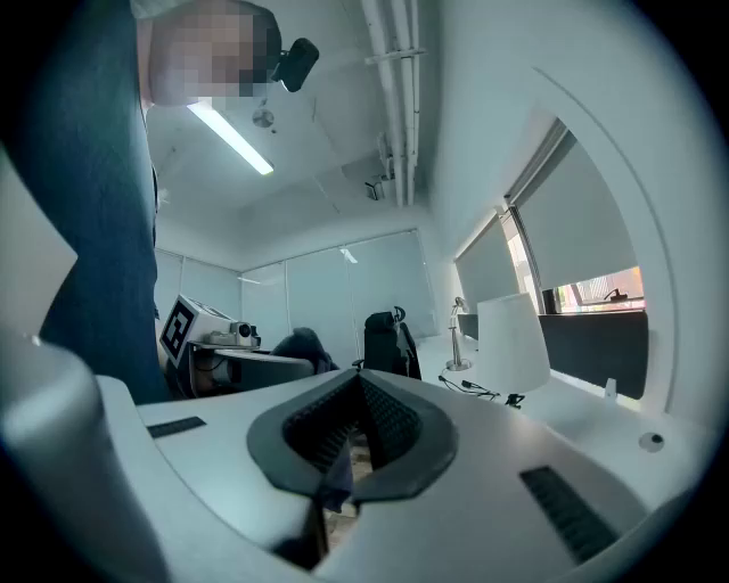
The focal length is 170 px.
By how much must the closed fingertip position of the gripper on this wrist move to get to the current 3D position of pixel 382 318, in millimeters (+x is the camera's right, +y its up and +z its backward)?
(182, -240, -1564)

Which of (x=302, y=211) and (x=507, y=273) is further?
(x=302, y=211)

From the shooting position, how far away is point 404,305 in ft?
8.347

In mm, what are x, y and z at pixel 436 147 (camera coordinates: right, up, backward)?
(776, 1513, -1457)

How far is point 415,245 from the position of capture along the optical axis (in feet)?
8.559

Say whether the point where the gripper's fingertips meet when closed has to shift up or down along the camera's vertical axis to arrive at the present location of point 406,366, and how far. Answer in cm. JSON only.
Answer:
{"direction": "down", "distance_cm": 76.6}

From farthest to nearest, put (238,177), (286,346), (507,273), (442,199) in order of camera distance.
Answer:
(238,177) → (442,199) → (507,273) → (286,346)

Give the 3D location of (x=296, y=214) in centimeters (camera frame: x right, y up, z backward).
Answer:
(-138.1, 151.2, -322.9)

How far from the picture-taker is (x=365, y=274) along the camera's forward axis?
2765 mm

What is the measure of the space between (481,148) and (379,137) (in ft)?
4.683

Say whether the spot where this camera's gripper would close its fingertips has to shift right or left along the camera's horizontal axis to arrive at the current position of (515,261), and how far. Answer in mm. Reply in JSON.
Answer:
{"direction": "right", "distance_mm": 1084}

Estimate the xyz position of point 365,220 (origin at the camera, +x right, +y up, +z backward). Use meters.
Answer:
(0.013, 1.184, -2.865)

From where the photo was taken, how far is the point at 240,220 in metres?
3.667

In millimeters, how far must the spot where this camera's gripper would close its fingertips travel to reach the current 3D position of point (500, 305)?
300

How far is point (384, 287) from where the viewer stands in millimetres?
2661

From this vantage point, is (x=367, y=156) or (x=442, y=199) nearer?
(x=442, y=199)

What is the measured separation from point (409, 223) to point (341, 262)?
1.309 metres

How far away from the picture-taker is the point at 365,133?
2051 mm

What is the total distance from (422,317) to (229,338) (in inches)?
99.76

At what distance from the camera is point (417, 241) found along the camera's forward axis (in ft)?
8.553

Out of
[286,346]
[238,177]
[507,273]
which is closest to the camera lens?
[286,346]

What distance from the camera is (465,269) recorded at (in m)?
2.004

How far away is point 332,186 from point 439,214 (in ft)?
6.957

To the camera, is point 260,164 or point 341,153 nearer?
point 260,164

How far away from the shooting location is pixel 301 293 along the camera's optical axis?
3050mm

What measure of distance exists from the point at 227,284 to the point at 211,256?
0.703 m

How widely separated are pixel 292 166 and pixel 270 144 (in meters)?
0.588
